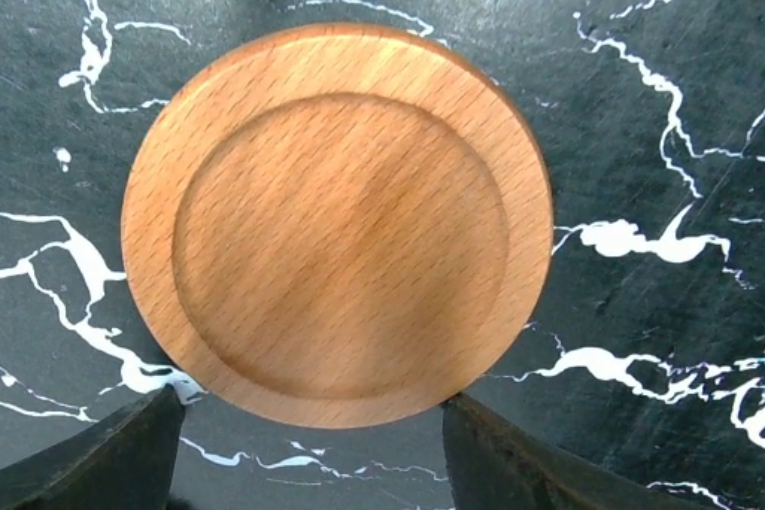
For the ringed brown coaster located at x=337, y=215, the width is 8.5 cm.
